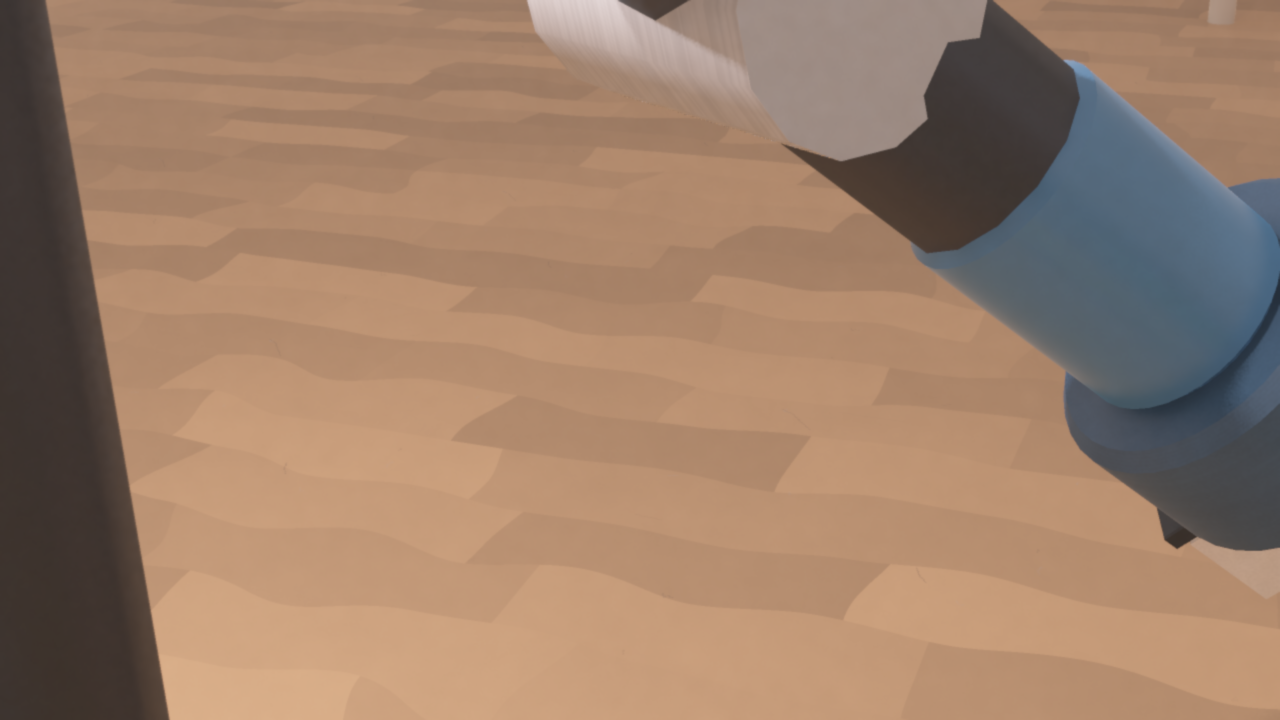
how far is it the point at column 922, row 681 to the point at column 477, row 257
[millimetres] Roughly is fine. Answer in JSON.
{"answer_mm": 559}
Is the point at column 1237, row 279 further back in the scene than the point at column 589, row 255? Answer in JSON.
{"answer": false}
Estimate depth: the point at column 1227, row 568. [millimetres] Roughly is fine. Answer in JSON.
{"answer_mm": 416}
